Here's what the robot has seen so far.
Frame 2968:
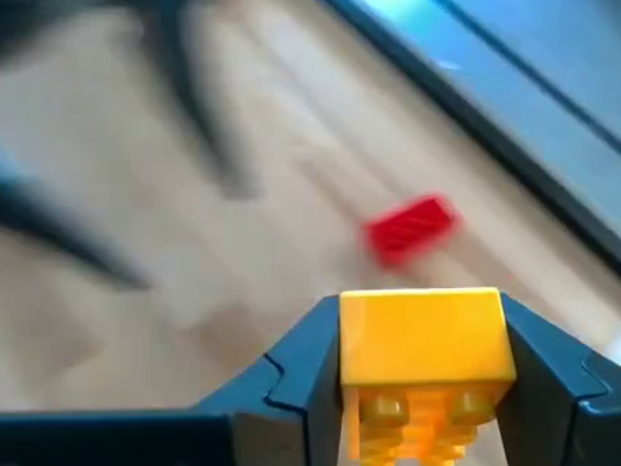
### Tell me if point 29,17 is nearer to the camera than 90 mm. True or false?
false

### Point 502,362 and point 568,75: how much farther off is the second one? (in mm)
1755 mm

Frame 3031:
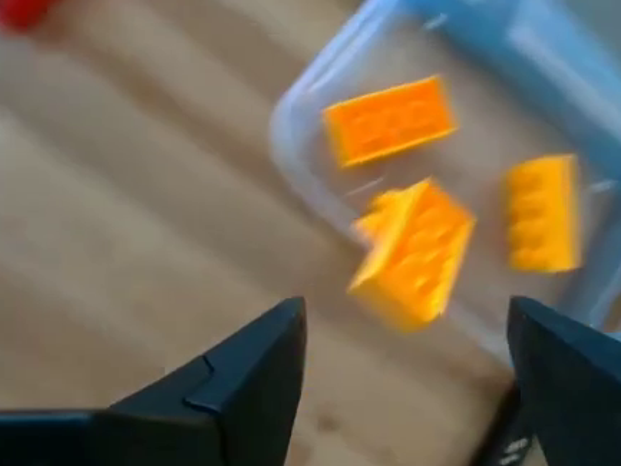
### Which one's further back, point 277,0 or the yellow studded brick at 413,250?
point 277,0

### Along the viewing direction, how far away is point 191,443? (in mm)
54 mm

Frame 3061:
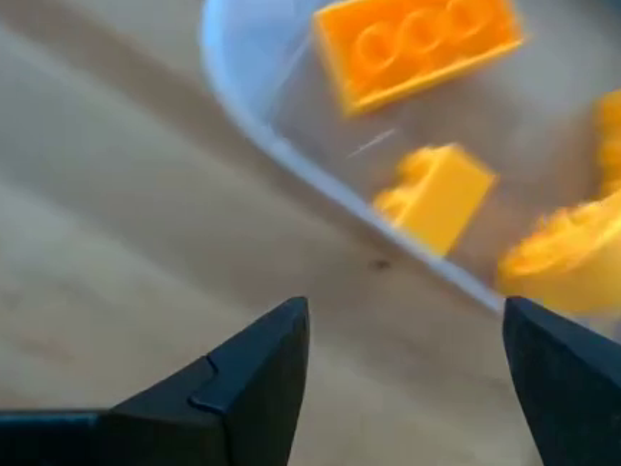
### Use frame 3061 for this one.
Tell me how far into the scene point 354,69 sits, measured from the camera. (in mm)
149 mm

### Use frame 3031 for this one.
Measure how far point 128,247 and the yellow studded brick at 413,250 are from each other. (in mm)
146 mm

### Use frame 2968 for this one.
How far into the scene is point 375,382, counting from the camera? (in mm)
81 mm

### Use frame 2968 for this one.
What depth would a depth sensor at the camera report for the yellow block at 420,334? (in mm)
84 mm

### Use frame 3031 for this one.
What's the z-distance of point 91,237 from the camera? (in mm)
251 mm

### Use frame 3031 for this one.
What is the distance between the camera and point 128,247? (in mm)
253 mm

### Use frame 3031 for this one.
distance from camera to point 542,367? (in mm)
83 mm

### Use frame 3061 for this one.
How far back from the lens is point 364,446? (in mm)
181 mm

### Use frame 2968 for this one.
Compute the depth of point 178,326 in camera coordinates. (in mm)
305 mm

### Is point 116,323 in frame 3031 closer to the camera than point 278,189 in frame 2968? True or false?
true

